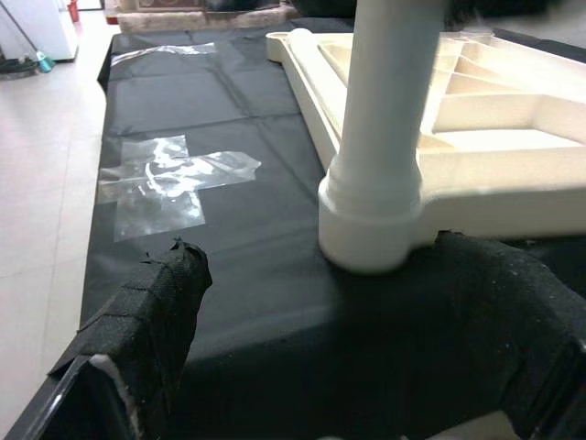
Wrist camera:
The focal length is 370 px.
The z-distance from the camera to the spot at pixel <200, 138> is 13.7 inches.
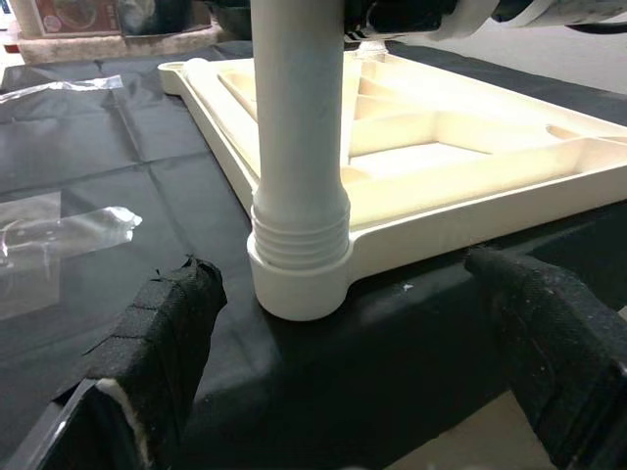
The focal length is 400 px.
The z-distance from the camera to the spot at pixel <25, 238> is 11.0 inches.
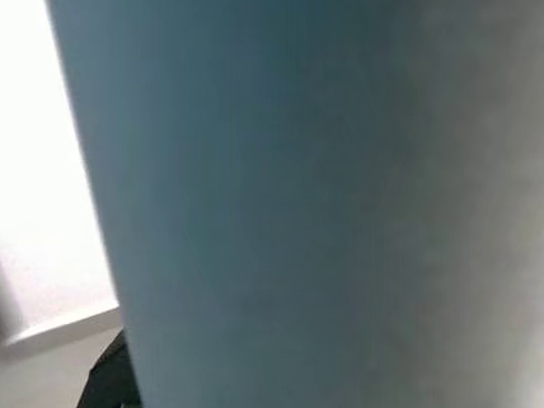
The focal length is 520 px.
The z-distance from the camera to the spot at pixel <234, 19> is 1.5 inches.
